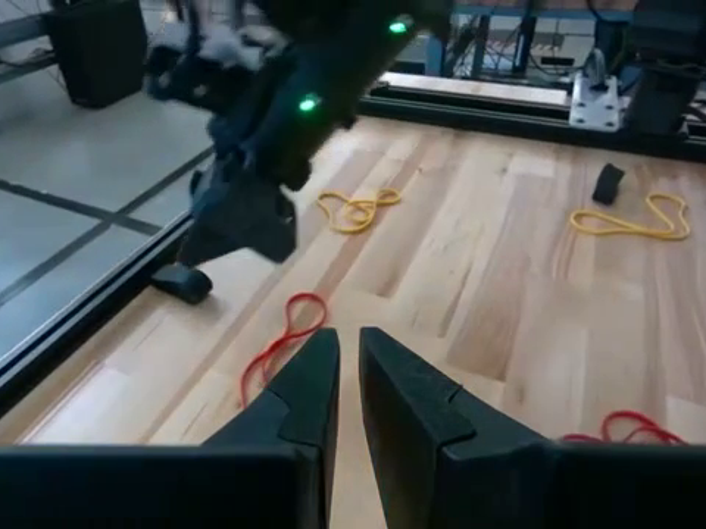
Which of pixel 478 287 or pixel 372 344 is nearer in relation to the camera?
pixel 372 344

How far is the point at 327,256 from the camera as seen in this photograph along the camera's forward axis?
0.407m

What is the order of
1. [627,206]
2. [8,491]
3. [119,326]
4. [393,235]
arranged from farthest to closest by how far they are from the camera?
[627,206] → [393,235] → [119,326] → [8,491]

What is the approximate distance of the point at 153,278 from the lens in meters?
0.361

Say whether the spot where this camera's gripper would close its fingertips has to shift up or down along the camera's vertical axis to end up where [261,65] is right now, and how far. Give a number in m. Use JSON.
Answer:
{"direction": "up", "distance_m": 0.126}

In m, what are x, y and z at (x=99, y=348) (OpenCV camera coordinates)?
(-0.179, 0.060, 0.319)

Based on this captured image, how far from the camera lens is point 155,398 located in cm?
28.9

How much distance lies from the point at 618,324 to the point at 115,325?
1.182ft

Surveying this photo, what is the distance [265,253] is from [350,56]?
0.108m

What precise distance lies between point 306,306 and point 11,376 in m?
0.199

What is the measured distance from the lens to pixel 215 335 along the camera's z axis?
332mm

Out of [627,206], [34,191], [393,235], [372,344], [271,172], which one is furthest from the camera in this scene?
[34,191]

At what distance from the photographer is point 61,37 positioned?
9.300ft

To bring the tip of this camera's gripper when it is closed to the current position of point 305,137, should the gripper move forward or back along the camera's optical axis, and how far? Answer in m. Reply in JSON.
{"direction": "forward", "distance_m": 0.155}

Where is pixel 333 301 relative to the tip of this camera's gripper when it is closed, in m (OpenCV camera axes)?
(-0.016, 0.008, 0.252)

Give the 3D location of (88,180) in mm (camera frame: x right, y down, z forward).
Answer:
(-1346, -432, 2312)

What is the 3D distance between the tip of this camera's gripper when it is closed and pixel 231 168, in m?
0.152

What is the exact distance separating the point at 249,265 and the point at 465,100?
0.407 metres

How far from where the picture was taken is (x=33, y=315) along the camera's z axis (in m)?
1.544

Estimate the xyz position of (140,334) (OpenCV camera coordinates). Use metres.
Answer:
(-0.154, 0.051, 0.331)

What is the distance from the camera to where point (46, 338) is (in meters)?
0.305

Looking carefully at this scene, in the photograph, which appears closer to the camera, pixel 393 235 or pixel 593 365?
pixel 593 365

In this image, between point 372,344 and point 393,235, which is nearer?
point 372,344

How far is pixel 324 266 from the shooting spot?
1.298ft

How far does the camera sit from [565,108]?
24.23 inches

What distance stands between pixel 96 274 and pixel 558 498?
6.409ft

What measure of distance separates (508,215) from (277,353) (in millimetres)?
261
